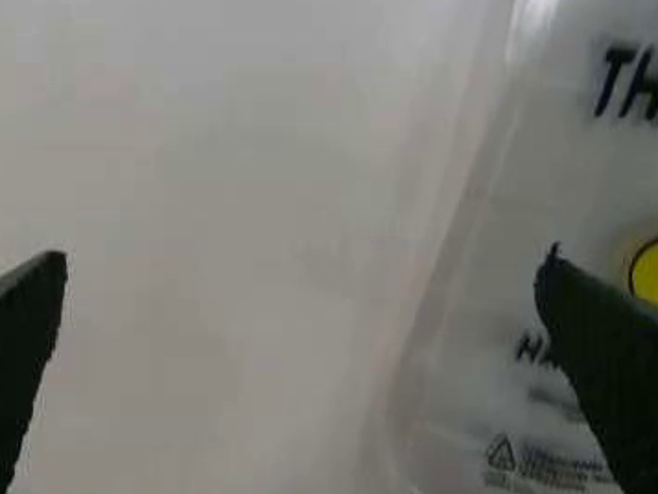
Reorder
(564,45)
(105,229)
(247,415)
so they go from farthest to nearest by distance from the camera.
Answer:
(247,415)
(105,229)
(564,45)

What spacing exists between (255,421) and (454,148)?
0.735ft

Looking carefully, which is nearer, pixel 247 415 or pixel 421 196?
pixel 421 196

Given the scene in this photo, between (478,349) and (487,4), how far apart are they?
0.17m

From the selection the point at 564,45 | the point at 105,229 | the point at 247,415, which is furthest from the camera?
the point at 247,415

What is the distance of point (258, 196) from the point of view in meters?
0.39

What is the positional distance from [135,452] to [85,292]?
0.421ft

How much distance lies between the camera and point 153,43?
1.135ft

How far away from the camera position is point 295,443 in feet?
1.62

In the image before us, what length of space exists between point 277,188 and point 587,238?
0.19m

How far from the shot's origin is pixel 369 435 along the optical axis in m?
0.49

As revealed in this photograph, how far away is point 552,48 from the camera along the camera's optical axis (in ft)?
1.09

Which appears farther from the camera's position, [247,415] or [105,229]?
[247,415]

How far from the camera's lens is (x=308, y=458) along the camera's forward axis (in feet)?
1.65

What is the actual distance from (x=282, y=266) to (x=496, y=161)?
148 millimetres

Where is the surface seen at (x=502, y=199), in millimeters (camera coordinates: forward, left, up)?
(369, -101, 20)

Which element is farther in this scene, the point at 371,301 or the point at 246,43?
the point at 371,301

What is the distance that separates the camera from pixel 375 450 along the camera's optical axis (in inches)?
19.68

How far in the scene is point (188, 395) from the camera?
1.519 feet

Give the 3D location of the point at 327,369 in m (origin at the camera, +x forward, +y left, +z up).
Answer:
(0.461, 0.002, -0.071)

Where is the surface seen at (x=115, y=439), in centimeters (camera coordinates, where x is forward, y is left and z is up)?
(47.7, 17.8, -12.1)

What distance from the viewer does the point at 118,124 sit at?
36.5 cm

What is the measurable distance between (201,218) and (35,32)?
0.439 ft
